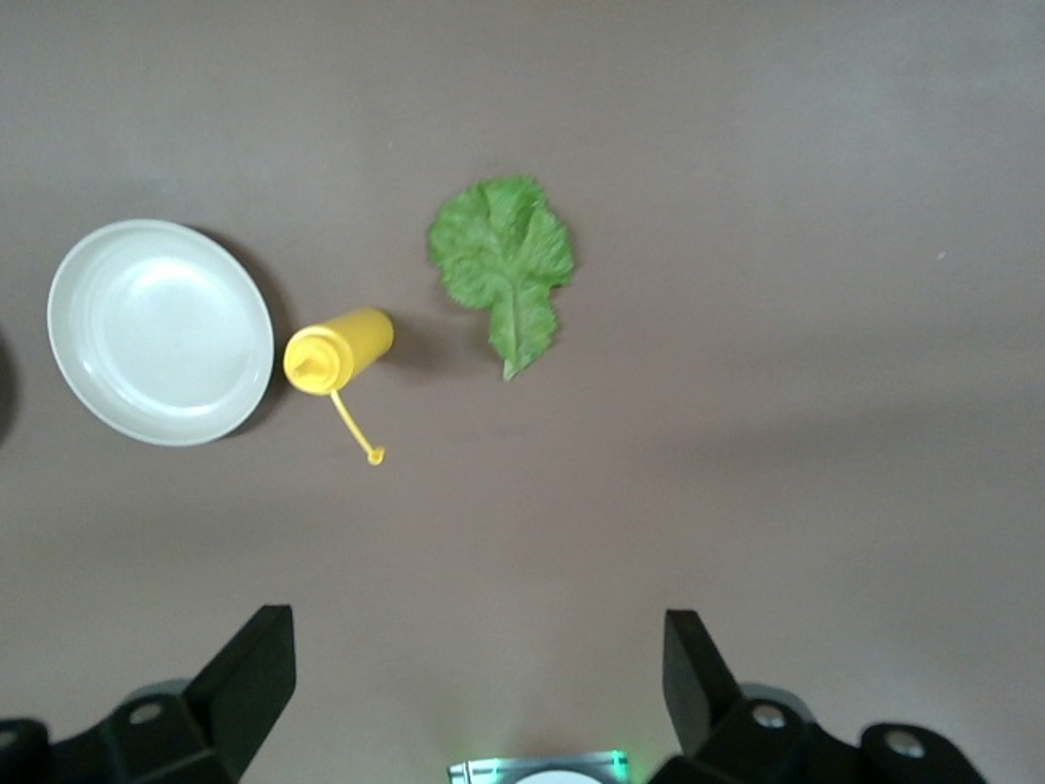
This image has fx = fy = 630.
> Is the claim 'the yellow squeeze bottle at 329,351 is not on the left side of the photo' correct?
No.
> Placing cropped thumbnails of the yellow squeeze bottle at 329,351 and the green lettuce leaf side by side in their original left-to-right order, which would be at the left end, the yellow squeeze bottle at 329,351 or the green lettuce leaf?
The yellow squeeze bottle.
